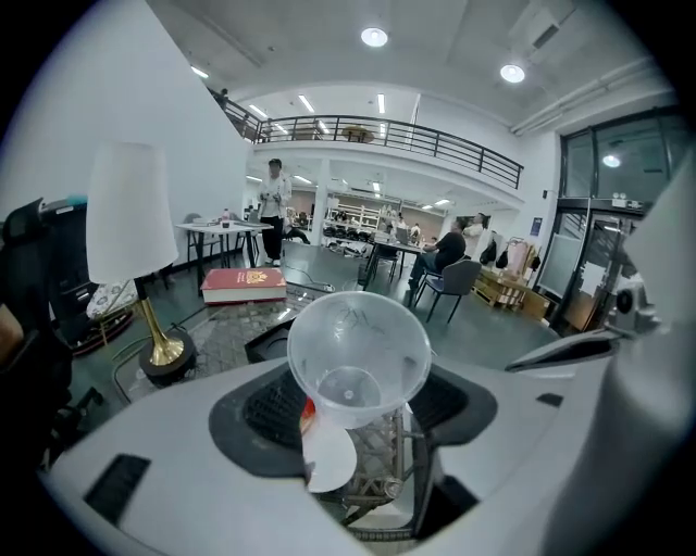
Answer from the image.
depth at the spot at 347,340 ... 0.1 m
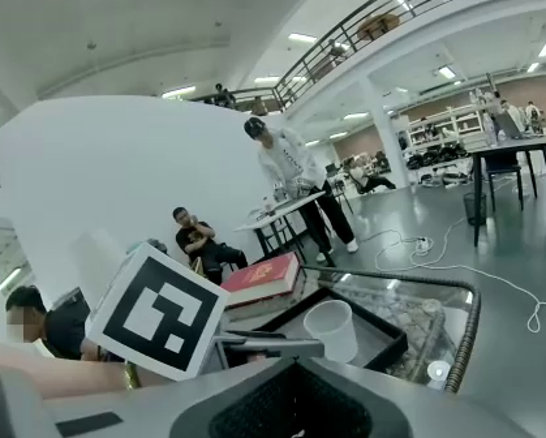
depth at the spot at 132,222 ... 2.1 m
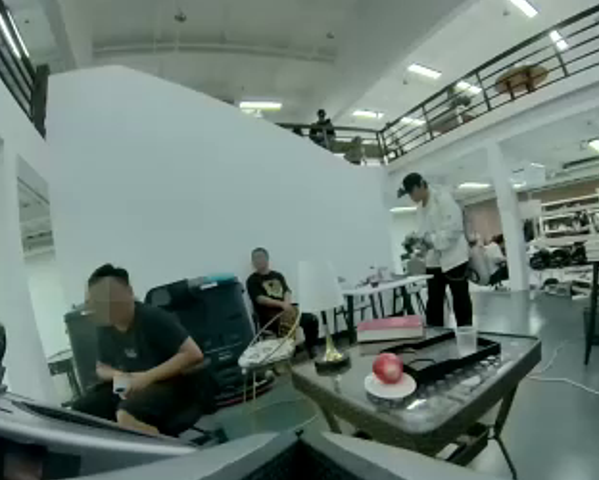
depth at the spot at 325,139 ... 5.4 m
